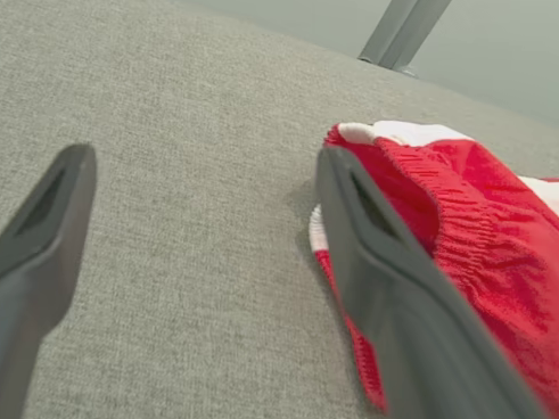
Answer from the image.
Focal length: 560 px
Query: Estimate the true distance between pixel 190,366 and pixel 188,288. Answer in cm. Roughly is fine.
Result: 3
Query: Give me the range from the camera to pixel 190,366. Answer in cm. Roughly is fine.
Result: 19
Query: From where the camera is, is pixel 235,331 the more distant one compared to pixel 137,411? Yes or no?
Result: yes
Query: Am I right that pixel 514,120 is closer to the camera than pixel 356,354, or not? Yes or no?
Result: no
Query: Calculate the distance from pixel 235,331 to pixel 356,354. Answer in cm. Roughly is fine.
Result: 4
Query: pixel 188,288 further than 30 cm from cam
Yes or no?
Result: no
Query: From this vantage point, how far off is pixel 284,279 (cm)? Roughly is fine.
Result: 23
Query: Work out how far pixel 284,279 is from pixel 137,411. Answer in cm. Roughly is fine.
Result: 8
